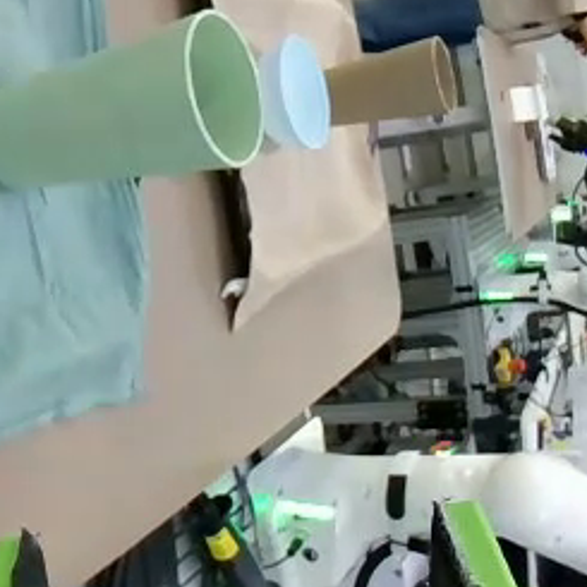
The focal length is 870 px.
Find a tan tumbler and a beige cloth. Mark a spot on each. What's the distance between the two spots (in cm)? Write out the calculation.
Tan tumbler: at (398, 82), depth ≈ 92.3 cm
Beige cloth: at (312, 200), depth ≈ 95.8 cm
Difference in the image plane ≈ 15.8 cm
Depth difference = 95.8 − 92.3 = 3.5 cm
Distance = √(difference in the image plane² + depth difference²) = √(15.8² + 3.5²) = 16.2 cm
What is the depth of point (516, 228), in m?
2.369
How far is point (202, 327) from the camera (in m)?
0.746
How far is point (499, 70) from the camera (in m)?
2.354
